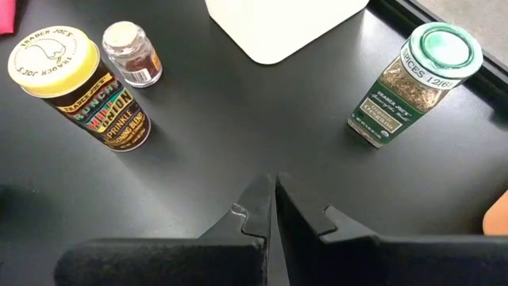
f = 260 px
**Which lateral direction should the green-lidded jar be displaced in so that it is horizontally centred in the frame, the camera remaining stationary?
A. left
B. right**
A.

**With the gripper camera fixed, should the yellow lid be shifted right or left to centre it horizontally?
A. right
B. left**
A.

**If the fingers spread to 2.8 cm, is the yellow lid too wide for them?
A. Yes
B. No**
A.

